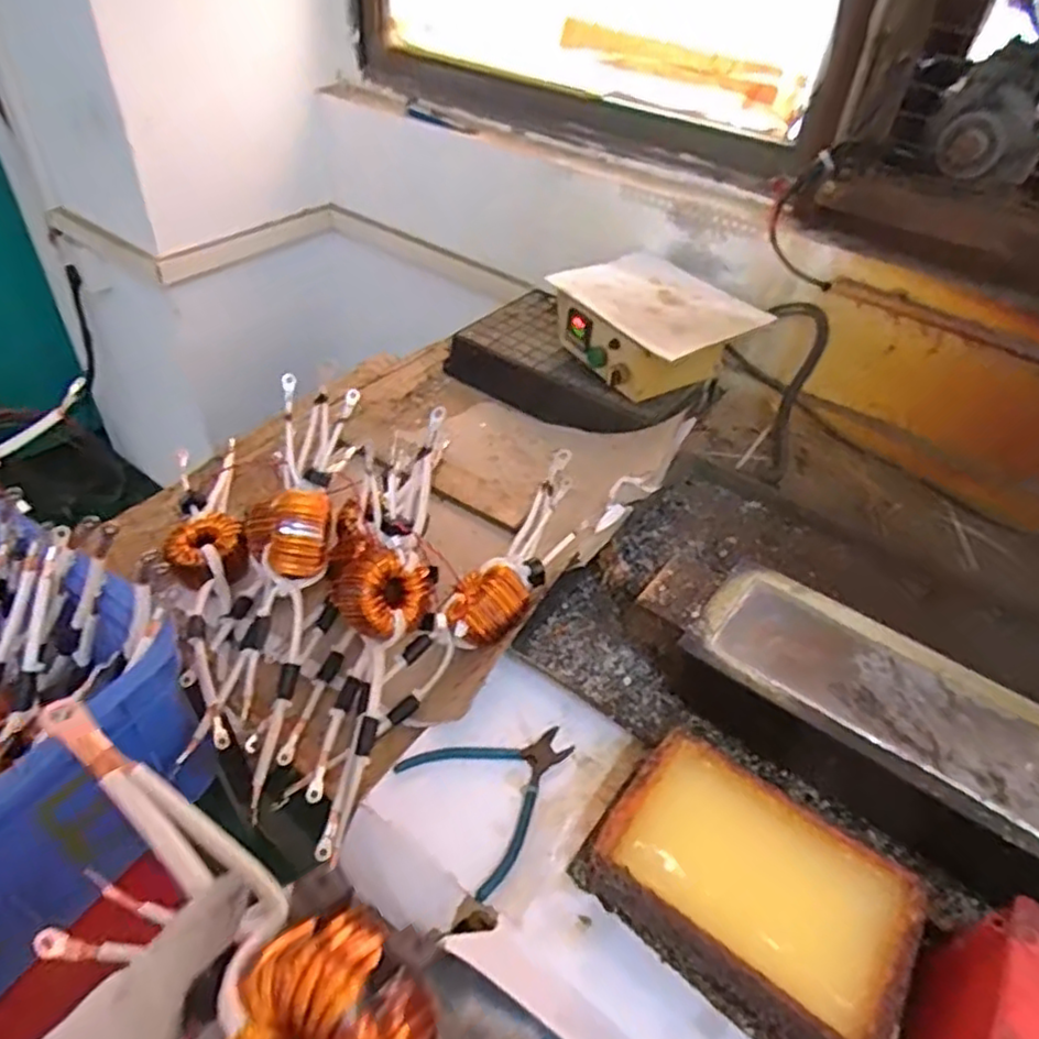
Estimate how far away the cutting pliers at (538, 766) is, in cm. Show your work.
Edge pixels: (556, 727), (480, 904)
True span across the line of sight ≈ 16.0 cm
Span in the image = √((556 − 480)² + (904 − 727)²) = 193 px
Focal length ≈ 710 px
Depth = focal length × true span ÷ span in the image = 710 × 16.0 ÷ 193 = 58.9 cm
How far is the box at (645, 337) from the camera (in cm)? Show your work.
Edge pixels: (557, 318), (775, 318)
True span across the line of sight ≈ 30.1 cm
Span in the image = 775 − 557 = 218 px
Depth = focal length × true span ÷ span in the image = 710 × 30.1 ÷ 218 = 98.0 cm
